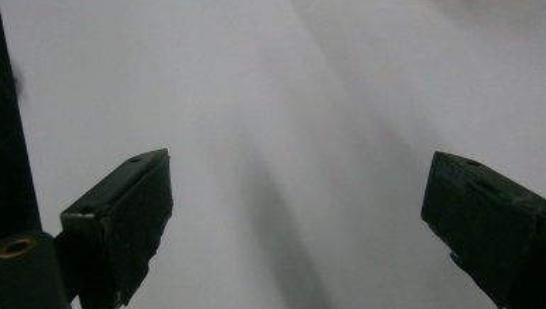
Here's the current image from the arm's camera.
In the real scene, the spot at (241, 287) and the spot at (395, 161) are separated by 0.11 m, point to point.
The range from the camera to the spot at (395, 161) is 0.18 m.
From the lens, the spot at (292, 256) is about 0.17 m away.
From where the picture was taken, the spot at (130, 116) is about 0.20 m away.
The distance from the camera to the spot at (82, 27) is 0.22 m.
